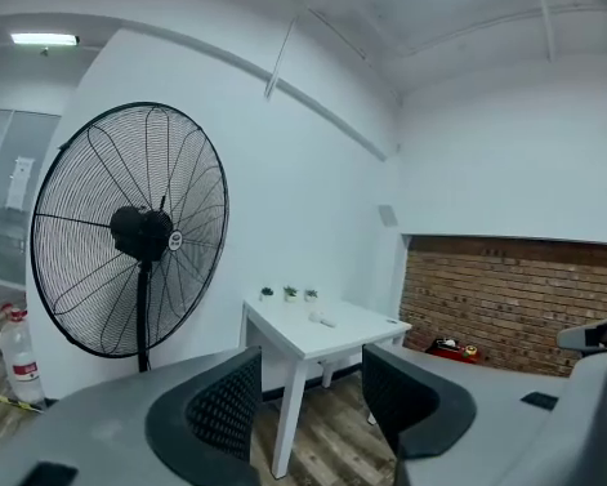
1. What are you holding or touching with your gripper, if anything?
Nothing
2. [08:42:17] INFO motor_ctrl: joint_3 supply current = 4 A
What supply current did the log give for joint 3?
The log gave a supply current of 4 A for joint 3.
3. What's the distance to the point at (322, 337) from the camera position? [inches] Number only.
27.4
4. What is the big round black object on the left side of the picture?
A fan
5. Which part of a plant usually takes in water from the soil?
The roots
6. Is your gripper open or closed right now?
My gripper is open.
